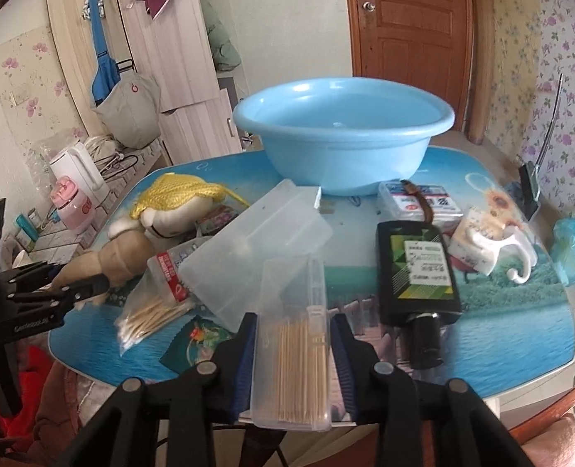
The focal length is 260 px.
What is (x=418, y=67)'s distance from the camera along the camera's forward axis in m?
1.264

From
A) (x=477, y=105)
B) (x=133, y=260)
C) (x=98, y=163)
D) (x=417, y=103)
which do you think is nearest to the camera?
(x=133, y=260)

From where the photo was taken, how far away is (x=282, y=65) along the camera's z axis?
135.6cm

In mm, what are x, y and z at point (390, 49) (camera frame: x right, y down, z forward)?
(632, -1189, 1213)

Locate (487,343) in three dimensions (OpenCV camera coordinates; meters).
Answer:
(0.149, 0.079, 0.132)

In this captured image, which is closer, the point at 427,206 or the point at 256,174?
the point at 427,206

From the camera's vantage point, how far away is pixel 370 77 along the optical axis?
1.375 meters

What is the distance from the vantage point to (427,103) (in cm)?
26.1

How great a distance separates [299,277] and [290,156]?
15.1 centimetres

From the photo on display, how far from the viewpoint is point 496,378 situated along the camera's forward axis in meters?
0.112

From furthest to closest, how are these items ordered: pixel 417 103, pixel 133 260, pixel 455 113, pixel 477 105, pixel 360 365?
pixel 455 113
pixel 477 105
pixel 417 103
pixel 133 260
pixel 360 365

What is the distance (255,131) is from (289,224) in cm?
9.3

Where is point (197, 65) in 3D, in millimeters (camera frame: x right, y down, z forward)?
(-337, -631, 756)

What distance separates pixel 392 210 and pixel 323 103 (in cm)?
23.6

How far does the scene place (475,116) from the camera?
4.224 feet

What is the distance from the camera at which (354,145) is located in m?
0.194

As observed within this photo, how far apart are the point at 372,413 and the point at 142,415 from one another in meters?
0.069

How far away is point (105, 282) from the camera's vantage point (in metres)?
0.187

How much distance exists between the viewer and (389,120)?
1.057ft

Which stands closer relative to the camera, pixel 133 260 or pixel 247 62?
pixel 133 260

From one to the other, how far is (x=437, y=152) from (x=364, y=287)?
0.911 feet

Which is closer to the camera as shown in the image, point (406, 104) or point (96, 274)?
point (96, 274)

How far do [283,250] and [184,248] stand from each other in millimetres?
75
